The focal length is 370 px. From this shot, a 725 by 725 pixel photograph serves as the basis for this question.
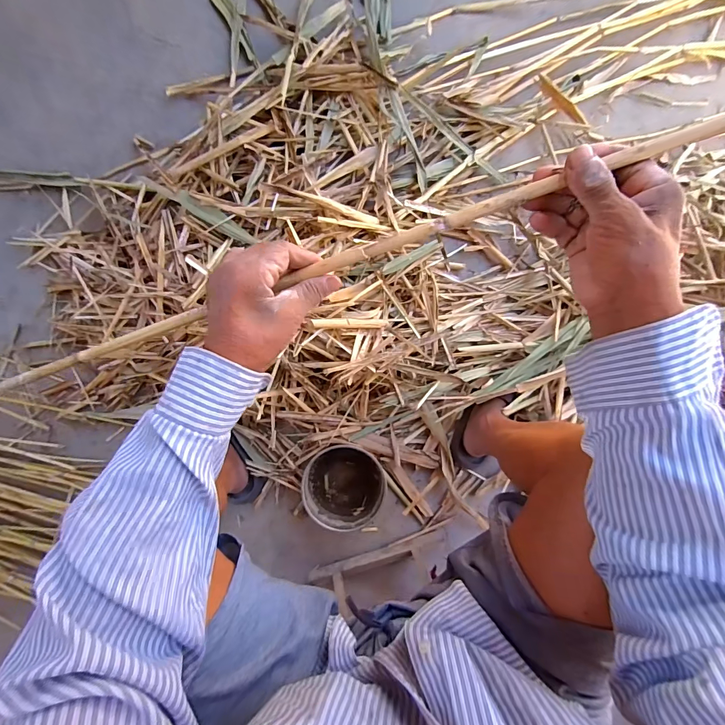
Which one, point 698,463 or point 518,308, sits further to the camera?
point 518,308

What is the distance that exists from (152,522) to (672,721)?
13.55 inches

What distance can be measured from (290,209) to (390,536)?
67.5 cm

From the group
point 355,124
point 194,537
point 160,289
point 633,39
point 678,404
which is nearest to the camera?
point 678,404

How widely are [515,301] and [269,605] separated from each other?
0.715 m

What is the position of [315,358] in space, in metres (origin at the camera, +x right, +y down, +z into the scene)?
(-0.089, -0.008, 0.692)

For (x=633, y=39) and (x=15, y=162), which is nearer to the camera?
(x=15, y=162)

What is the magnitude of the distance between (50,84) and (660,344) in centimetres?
121.6

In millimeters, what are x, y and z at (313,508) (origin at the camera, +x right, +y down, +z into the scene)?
(-96, 287, 723)

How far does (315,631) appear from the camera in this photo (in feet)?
1.375

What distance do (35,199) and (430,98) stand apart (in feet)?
2.910

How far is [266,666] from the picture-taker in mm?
367

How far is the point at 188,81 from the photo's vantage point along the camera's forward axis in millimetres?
800

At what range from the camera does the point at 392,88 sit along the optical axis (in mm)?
712

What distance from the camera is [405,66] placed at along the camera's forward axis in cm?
82.1

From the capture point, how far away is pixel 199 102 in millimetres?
819

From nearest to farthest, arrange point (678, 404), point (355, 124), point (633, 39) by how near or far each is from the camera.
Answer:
point (678, 404) < point (355, 124) < point (633, 39)

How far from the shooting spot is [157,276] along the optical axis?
666mm

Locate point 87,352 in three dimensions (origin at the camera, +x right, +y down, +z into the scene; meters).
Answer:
(-0.272, -0.009, 0.364)

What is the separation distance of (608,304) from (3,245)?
3.608ft

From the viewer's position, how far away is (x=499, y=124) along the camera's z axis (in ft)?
2.601

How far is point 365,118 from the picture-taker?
0.758 meters

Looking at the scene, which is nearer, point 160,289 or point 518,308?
point 160,289
